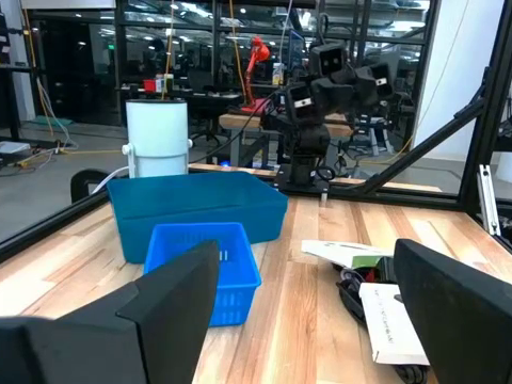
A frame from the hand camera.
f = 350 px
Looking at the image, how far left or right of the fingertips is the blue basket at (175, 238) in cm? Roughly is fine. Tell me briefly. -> 15 centimeters left, more or less.
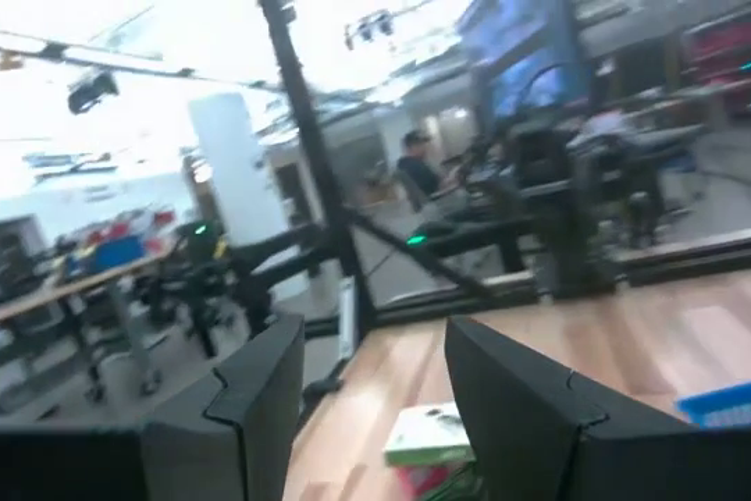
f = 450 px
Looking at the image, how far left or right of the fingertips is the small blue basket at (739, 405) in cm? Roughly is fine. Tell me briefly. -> 28 centimeters right, more or less.
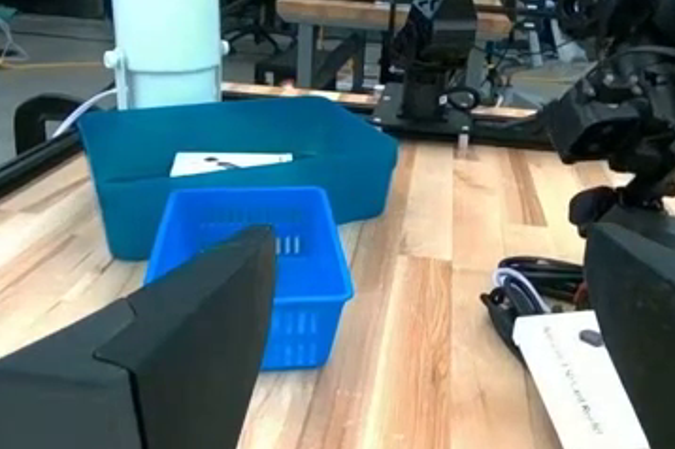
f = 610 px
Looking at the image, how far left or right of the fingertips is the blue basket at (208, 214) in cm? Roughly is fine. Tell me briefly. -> 14 centimeters left, more or less.
